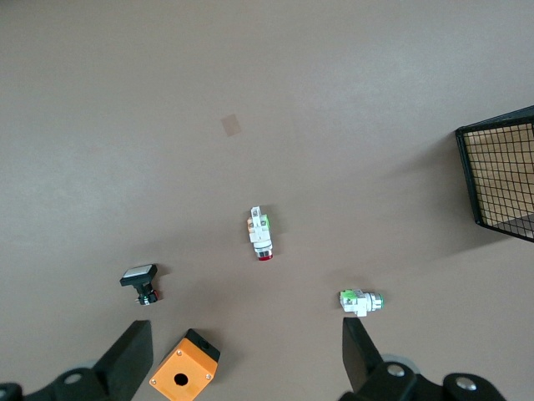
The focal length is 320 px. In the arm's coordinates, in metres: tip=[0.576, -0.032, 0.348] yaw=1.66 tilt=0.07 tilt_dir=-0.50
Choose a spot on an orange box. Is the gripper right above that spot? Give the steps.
Orange box: pixel (185, 368)
Spot straight below the gripper: (271, 211)
Gap right in the picture: about -0.133 m
Gap up in the picture: about -0.232 m
Picture right, in the arm's axes = (cos(yaw), sin(yaw)) = (cos(1.66), sin(1.66)) = (-0.089, 0.996)
Picture up, in the arm's axes = (-sin(yaw), cos(yaw)) = (-0.996, -0.089)
Move = gap right * picture right + gap up * picture up = -0.133 * (-0.089, 0.996) + (-0.232) * (-0.996, -0.089) = (0.243, -0.112) m
New position = tip + move = (0.576, -0.032) + (0.243, -0.112) = (0.819, -0.144) m
Length of the move = sqrt(0.243^2 + (-0.112)^2) = 0.268 m
Lined up (within 0.02 m)? 0.268 >= 0.02, so no
